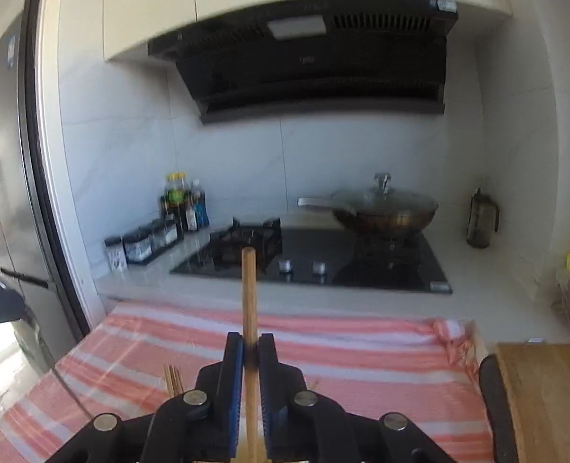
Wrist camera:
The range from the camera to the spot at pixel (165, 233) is 988 mm.
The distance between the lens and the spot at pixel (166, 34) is 675 mm.
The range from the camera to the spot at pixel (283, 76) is 856 mm.
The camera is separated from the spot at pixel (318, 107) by 925 mm.
